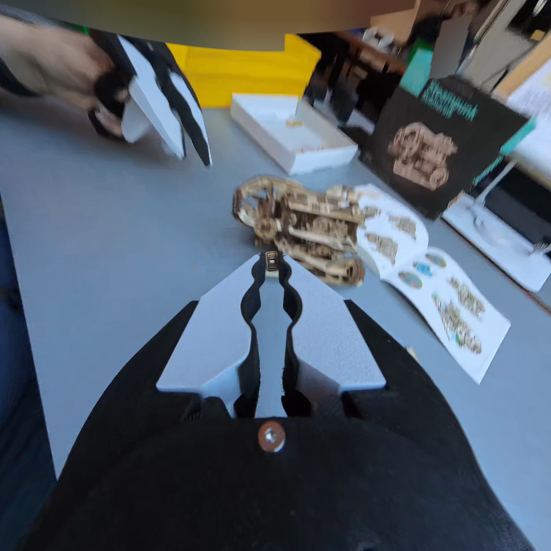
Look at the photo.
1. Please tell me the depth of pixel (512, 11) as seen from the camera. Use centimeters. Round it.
Estimated at 268 cm.
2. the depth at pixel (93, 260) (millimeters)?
It's about 208 mm away.
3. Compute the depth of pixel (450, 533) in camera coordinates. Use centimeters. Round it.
Around 4 cm.
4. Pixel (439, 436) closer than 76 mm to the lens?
Yes.
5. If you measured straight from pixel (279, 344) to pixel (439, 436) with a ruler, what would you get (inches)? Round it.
7 in
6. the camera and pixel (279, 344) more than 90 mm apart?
Yes.
